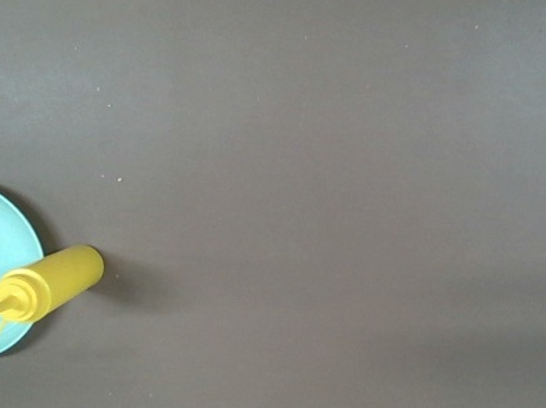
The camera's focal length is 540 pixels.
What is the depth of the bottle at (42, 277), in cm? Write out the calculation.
Real span ~ 4.4 cm
Endpoints: (36, 261), (55, 307)
Apparent span = sqrt((55 - 36)**2 + (307 - 261)**2) = 50 px
Depth = focal length * real span / apparent span = 540 * 4.4 / 50 = 47.5 cm
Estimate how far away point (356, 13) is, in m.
0.54
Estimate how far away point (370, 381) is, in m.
0.59
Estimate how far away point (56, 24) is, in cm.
54.5
